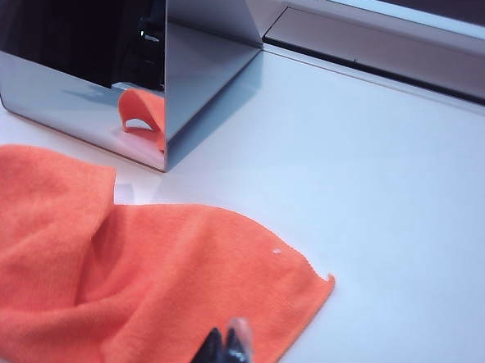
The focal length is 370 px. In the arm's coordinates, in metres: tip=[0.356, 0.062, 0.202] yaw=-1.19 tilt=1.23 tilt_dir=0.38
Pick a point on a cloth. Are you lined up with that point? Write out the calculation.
Cloth: pixel (141, 282)
Spot straight below the gripper: below the picture
Offset right in the picture: about -0.077 m
Offset up in the picture: about 0.085 m
Picture right, in the arm's axes = (cos(yaw), sin(yaw)) = (cos(-1.19), sin(-1.19)) = (0.372, -0.928)
Picture up, in the arm's axes = (-sin(yaw), cos(yaw)) = (0.928, 0.372)
Move = offset right * picture right + offset up * picture up = -0.077 * (0.372, -0.928) + 0.085 * (0.928, 0.372) = (0.050, 0.103) m
Target = tip + move = (0.356, 0.062) + (0.050, 0.103) = (0.406, 0.165) m
Distance to move = sqrt(0.050^2 + 0.103^2) = 0.114 m
Lined up (within 0.02 m)? 0.114 >= 0.02, so no
